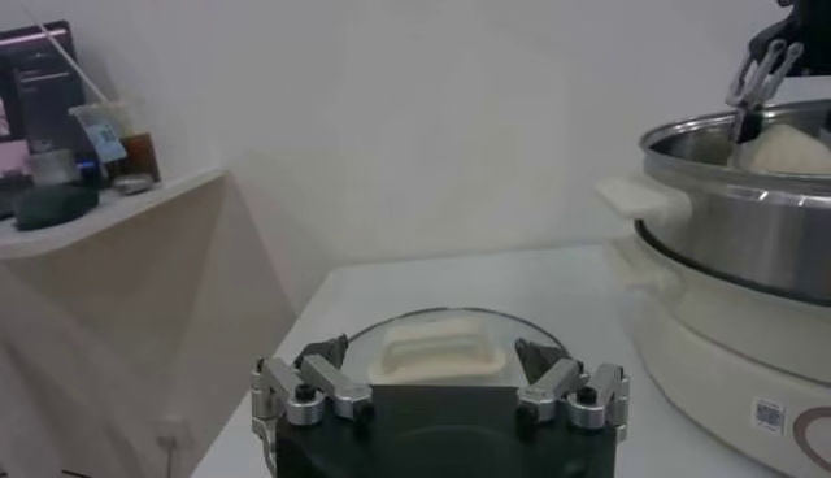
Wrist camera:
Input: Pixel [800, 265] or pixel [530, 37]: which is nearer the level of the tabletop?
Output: Pixel [800, 265].
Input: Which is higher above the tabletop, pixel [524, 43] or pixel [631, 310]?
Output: Pixel [524, 43].
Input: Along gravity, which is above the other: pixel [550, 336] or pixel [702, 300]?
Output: Pixel [702, 300].
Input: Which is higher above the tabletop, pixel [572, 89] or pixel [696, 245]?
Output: Pixel [572, 89].
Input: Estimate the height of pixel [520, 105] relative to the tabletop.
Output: 22.6 centimeters.
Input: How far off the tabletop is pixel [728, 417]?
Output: 4.0 centimeters.
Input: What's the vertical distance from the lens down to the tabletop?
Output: 31.8 centimeters.
